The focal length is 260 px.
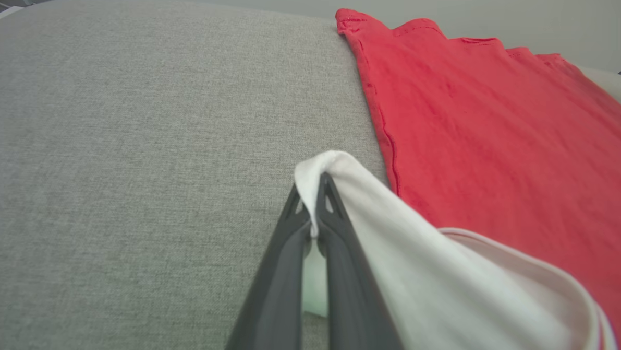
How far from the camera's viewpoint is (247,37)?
0.237 metres

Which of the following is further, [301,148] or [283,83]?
[283,83]

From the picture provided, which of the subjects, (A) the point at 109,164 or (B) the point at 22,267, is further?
(A) the point at 109,164

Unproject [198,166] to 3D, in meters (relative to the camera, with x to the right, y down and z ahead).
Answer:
(-0.067, -0.005, 0.150)

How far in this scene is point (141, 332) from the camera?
107 mm

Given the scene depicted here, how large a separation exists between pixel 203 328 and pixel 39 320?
7.1cm

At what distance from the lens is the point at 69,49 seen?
195 millimetres

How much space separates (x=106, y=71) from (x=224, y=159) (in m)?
0.128

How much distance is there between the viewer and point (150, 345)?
105 mm

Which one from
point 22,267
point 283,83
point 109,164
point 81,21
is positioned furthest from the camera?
point 81,21

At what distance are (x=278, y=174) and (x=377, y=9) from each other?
1.633 ft

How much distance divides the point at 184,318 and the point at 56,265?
0.067 m

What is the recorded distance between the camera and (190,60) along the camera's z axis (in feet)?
0.664

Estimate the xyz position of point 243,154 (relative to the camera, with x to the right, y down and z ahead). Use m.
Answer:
(-0.043, -0.013, 0.159)

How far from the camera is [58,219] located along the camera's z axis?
12.3cm

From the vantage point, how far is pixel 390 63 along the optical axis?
23.6 centimetres

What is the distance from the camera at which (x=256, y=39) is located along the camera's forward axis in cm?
23.7

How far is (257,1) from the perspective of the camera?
48.5 cm

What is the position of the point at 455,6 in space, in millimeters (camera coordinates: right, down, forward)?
(288, -334, 484)

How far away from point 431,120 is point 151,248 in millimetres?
211

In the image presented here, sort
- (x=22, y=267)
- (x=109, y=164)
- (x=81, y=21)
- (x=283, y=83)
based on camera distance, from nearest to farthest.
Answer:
(x=22, y=267), (x=109, y=164), (x=283, y=83), (x=81, y=21)

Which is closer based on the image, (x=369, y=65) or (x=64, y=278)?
(x=64, y=278)

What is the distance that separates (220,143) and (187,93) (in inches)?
2.16
